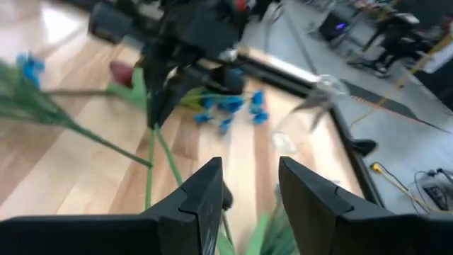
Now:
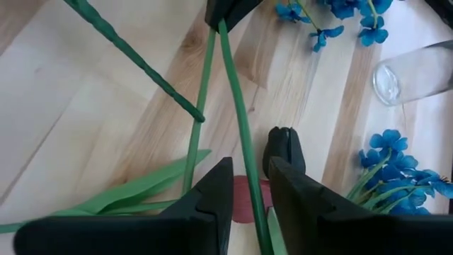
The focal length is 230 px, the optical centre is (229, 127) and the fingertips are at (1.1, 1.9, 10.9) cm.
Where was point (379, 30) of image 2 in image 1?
[262, 114]
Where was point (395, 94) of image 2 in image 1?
[292, 146]
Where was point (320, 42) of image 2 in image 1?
[225, 127]
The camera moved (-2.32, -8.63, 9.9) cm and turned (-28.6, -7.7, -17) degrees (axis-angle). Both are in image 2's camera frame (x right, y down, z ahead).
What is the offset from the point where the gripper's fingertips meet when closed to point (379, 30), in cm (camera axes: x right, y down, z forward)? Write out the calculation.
Same point in image 1: (262, 114)
Lens distortion: small
With the camera's turn undone = (262, 114) rotated by (28.6, 7.7, 17) degrees = (325, 2)
Parallax in x = 325 - 379 = -54 px
Pixels from centre = 325 - 229 = 96 px
Depth = (focal length × move right - pixels from centre × move ahead) / parallax = (230 × (-2.32) - 96 × 9.9) / (-54) = (-533.6 - 950.4) / (-54) = -1484 / (-54) = 27.5 cm
Right of the camera ≈ 18.1 cm
Down from the camera ≈ -11.7 cm
Offset = (right, down, depth) - fingertips = (18.1, -11.7, 27.5) - (1.1, 1.9, 10.9) = (17.0, -13.6, 16.6) cm
If I closed now, would that point be between the fingertips? no
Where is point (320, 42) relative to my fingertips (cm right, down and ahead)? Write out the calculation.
Same point in image 1: (225, 127)
Lens distortion: small
With the camera's turn undone = (225, 127) rotated by (28.6, 7.7, 17) degrees = (277, 7)
Parallax in x = 277 - 320 = -43 px
Pixels from centre = 277 - 229 = 48 px
Depth = (focal length × move right - pixels from centre × move ahead) / parallax = (230 × (-2.32) - 48 × 9.9) / (-43) = (-533.6 - 475.2) / (-43) = -1008.8 / (-43) = 23.5 cm
Right of the camera ≈ 9.4 cm
Down from the camera ≈ -8.8 cm
Offset = (right, down, depth) - fingertips = (9.4, -8.8, 23.5) - (1.1, 1.9, 10.9) = (8.3, -10.7, 12.6) cm
If I closed now, would that point be between the fingertips? no
